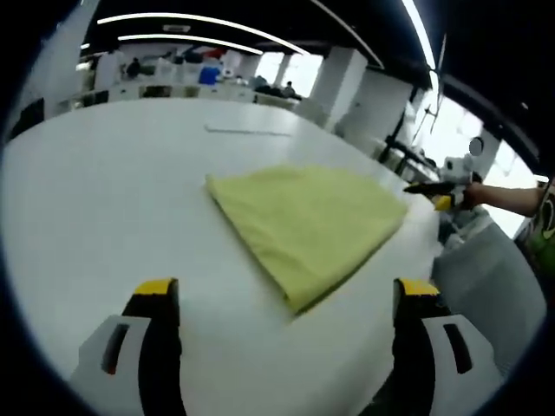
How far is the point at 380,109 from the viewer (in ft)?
12.83

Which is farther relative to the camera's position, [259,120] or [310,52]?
[310,52]

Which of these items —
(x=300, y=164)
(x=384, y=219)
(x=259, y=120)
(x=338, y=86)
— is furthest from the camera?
(x=338, y=86)

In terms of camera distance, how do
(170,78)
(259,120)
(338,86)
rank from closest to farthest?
(259,120), (170,78), (338,86)

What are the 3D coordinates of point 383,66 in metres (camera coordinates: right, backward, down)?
(2.560, -3.252, -3.534)

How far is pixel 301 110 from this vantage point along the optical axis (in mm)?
2556

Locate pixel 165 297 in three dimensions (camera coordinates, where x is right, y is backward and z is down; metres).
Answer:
(-0.063, -0.072, 0.050)

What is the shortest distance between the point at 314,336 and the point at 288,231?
12.5cm

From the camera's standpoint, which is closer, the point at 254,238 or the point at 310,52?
the point at 254,238

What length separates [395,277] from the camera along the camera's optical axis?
8.23 inches

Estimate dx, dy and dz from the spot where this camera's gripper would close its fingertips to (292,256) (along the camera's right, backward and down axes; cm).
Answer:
(1.1, -6.3, 0.7)

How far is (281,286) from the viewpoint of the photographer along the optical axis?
0.15m

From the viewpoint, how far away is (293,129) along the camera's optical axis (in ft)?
2.34

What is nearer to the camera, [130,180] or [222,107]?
[130,180]

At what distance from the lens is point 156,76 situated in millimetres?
1341

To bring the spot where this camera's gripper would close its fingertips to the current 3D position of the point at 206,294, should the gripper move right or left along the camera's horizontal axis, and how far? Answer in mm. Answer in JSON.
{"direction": "left", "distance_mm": 62}

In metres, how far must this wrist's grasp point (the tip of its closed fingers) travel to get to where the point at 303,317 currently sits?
0.06

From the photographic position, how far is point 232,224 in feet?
0.66

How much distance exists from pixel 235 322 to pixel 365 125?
522.0 centimetres

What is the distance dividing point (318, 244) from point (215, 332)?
0.15 m

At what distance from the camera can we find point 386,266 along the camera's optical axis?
8.77 inches

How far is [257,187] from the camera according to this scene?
274mm

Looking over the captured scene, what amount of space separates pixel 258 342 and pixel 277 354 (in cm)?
1.7

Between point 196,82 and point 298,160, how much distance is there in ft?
7.58

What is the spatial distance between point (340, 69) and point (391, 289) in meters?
4.75

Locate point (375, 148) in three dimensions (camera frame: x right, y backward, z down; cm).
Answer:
(117.1, -209.0, -69.6)

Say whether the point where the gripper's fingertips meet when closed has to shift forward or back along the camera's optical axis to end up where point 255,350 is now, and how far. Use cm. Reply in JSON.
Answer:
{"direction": "back", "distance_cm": 2.1}
